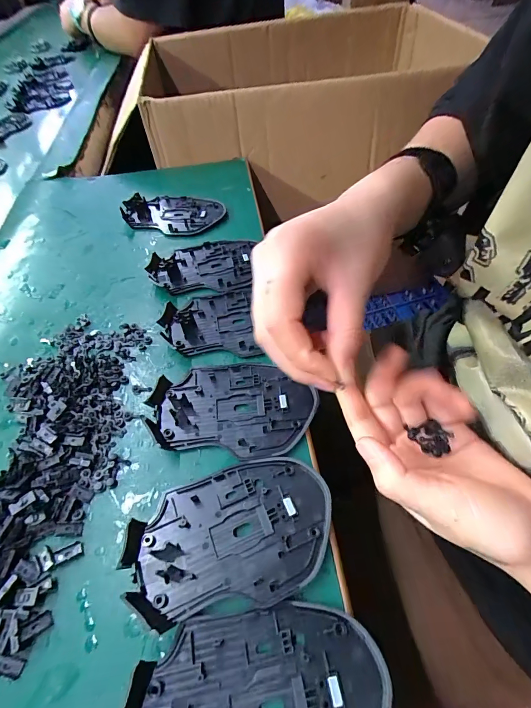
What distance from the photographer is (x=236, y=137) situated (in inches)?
20.10

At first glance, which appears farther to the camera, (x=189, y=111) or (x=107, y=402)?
(x=189, y=111)

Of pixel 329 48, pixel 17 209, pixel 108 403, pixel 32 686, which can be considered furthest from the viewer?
pixel 329 48

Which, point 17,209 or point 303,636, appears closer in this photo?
point 303,636

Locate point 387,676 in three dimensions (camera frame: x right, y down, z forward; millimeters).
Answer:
(55, 145, 157)

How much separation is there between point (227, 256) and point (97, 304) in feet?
0.432

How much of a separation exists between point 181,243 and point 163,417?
0.676ft

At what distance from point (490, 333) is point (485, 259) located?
0.223ft

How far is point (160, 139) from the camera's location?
1.628 feet

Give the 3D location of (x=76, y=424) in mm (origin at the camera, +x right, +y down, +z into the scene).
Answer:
(-131, 49, 241)

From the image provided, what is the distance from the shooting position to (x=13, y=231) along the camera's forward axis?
1.312ft

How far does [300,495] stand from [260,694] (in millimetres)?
90

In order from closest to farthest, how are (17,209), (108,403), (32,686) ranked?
(32,686) < (108,403) < (17,209)

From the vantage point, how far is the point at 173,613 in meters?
0.176

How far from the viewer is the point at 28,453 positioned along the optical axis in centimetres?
22.6

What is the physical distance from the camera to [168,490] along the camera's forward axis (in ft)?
0.714

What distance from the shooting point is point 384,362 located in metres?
0.231

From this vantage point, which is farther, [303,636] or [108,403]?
[108,403]

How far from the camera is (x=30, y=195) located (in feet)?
1.473

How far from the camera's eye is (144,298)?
0.322 meters

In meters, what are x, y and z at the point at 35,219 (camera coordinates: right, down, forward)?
(-0.274, -0.161, 0.415)

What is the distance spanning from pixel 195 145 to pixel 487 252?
449 millimetres

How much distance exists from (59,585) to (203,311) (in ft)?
0.688
